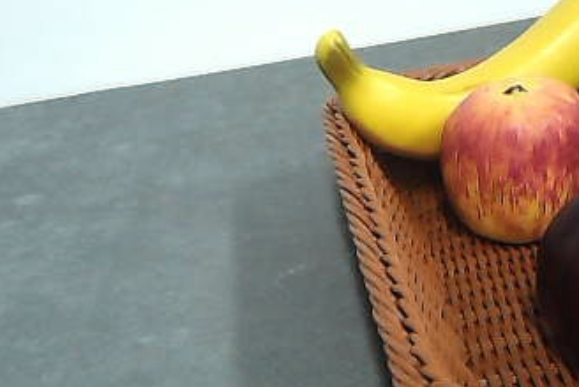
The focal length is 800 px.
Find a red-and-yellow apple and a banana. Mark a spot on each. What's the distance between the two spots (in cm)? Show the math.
Red-and-yellow apple: pixel (516, 140), depth ≈ 34.3 cm
Banana: pixel (399, 112), depth ≈ 39.2 cm
Offset in the image plane ≈ 5.1 cm
Depth offset = 39.2 - 34.3 = 4.9 cm
Total distance = √(offset in the image plane² + depth offset²) = √(5.1² + 4.9²) = 7.1 cm
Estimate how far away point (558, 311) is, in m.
0.290
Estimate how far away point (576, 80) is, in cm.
40.5
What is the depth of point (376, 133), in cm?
39.7
